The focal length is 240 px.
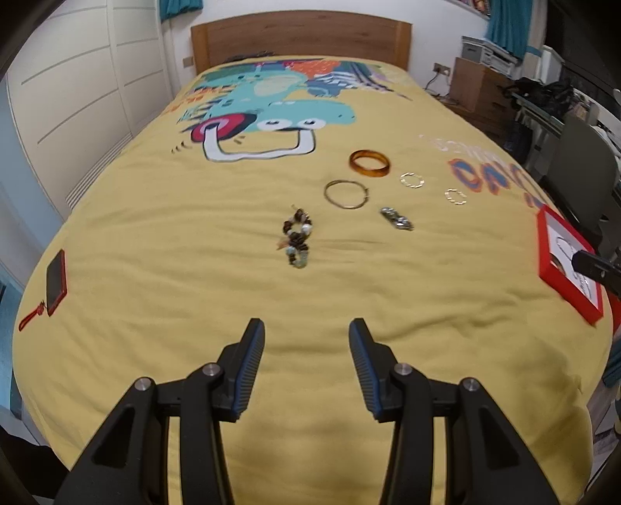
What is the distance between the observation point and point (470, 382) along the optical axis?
6.3cm

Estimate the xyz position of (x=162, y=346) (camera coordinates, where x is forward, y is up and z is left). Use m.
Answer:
(0.215, -0.093, 0.160)

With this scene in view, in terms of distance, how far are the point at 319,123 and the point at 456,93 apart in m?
1.76

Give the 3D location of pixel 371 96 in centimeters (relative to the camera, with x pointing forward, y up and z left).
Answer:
(74.8, 64.8, -25.2)

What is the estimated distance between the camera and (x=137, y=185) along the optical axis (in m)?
0.41

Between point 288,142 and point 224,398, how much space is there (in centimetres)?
47.7

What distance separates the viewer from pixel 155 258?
28.3 centimetres

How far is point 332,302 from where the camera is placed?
9.77 inches

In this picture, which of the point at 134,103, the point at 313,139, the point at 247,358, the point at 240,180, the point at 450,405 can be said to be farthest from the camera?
the point at 134,103

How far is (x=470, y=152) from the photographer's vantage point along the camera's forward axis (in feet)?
1.57

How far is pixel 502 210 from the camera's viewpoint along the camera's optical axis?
0.34m

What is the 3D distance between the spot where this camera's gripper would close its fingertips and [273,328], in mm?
113

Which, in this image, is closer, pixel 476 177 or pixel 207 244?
pixel 207 244

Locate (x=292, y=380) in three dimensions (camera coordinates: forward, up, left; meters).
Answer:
(0.204, -0.111, 0.014)

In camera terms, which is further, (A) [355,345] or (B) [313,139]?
(B) [313,139]

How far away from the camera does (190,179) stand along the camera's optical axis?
0.39 metres

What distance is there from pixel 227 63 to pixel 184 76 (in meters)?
0.52

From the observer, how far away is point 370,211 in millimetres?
327

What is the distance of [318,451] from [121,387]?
222mm

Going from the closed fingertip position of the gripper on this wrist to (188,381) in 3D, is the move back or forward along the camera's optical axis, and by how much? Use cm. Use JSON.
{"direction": "back", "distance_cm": 6.4}

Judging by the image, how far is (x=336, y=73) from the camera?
97.9cm

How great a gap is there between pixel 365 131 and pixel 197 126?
473mm

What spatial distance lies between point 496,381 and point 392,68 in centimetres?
164.8

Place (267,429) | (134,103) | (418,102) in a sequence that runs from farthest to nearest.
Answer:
(134,103), (418,102), (267,429)

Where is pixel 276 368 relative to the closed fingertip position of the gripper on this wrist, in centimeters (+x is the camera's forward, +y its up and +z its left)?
(8.1, -6.7, 3.0)

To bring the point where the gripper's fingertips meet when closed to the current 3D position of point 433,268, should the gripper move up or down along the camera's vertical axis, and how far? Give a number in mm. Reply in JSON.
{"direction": "up", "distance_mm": 26}

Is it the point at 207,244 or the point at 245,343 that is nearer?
the point at 245,343
